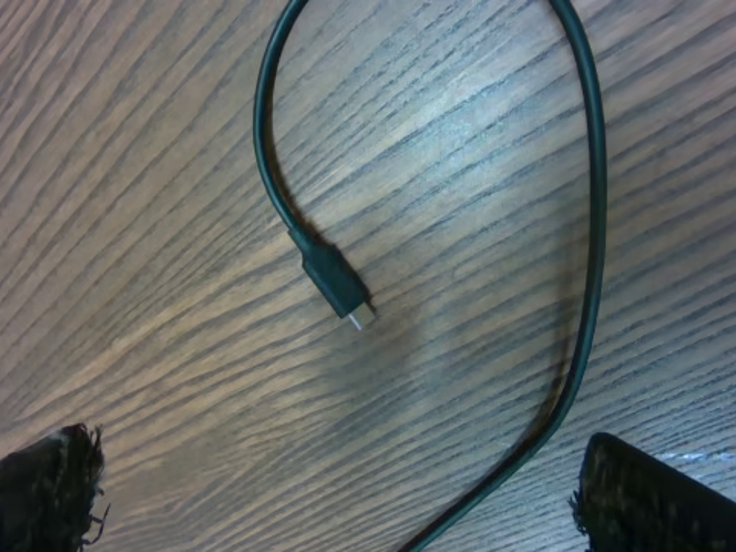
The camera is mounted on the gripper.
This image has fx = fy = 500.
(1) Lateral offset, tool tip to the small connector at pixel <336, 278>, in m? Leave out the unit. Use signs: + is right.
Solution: -0.004
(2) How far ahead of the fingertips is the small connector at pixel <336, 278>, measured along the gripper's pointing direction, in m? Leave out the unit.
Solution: 0.081
